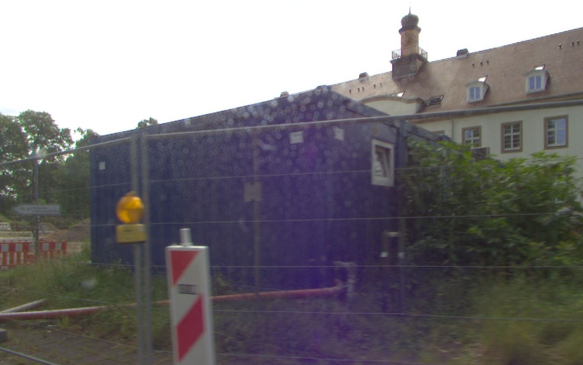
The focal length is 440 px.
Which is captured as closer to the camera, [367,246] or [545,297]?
[545,297]

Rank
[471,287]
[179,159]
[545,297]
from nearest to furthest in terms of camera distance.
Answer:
[545,297]
[471,287]
[179,159]

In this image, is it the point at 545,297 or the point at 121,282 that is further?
the point at 121,282

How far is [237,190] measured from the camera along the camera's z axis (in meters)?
6.84

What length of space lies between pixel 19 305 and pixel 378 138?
6.08m

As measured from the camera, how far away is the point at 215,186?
23.4ft

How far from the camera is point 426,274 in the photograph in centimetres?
620

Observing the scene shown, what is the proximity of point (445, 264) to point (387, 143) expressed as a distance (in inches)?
82.3

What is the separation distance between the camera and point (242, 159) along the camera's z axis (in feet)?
22.2

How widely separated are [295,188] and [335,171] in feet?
2.00

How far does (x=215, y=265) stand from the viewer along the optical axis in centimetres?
703

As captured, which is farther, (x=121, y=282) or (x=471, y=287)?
(x=121, y=282)

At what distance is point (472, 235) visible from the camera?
21.2 feet

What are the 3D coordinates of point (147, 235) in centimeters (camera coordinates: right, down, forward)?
(-103, 37, 317)

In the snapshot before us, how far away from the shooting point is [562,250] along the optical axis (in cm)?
571

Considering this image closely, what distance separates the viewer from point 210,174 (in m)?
7.25

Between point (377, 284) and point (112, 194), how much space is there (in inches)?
228

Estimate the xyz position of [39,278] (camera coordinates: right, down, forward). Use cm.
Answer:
(-456, 168, 801)

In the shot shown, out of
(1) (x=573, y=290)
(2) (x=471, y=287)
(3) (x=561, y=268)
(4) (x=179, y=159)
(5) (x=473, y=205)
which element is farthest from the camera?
(4) (x=179, y=159)

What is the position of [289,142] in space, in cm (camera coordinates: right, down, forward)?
(-2, -54, 623)

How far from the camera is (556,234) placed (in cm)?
628

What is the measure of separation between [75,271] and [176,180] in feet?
8.02

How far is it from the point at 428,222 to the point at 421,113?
15.8ft
